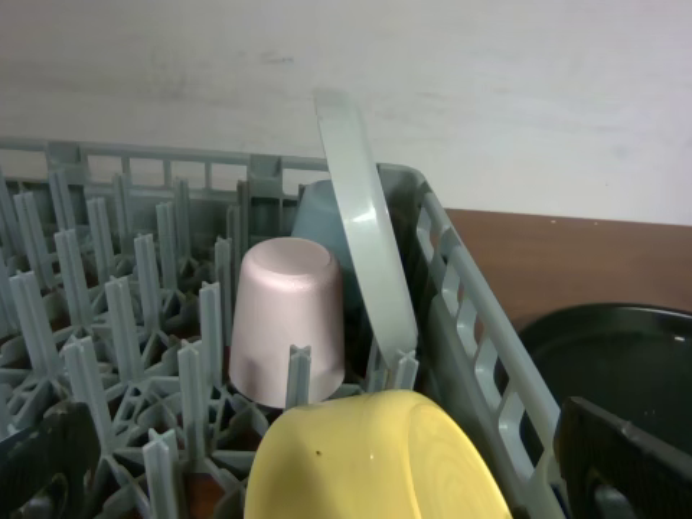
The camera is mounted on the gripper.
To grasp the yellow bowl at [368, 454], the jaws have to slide right.
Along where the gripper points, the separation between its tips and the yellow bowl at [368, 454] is 1.4 inches.
